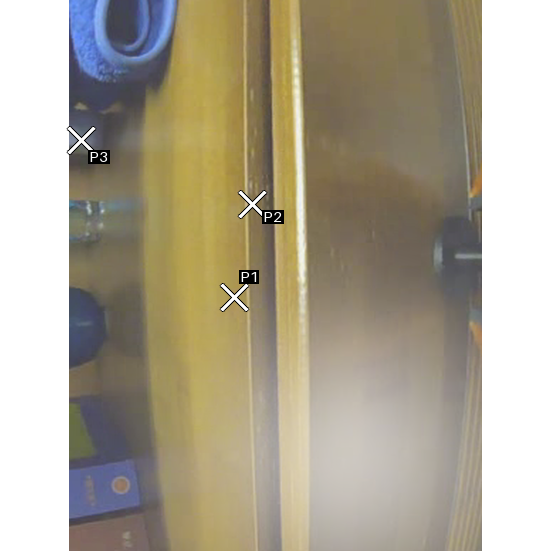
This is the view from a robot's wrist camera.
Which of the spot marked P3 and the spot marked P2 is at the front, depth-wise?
The spot marked P2
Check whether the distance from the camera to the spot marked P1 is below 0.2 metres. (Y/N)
Y
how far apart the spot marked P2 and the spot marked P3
Around 0.282 metres
